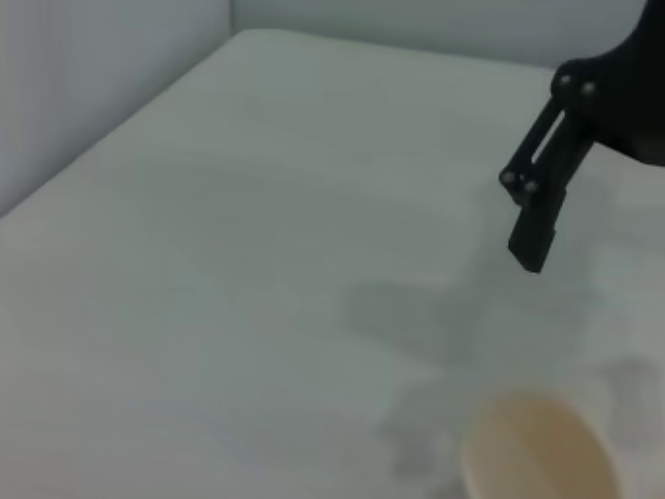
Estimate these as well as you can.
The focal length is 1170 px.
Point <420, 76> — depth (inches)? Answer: 35.2
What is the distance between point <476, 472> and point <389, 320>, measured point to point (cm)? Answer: 13.0
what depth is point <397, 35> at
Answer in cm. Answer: 93.2
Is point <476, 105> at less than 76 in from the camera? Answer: Yes.
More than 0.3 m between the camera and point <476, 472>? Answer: Yes.
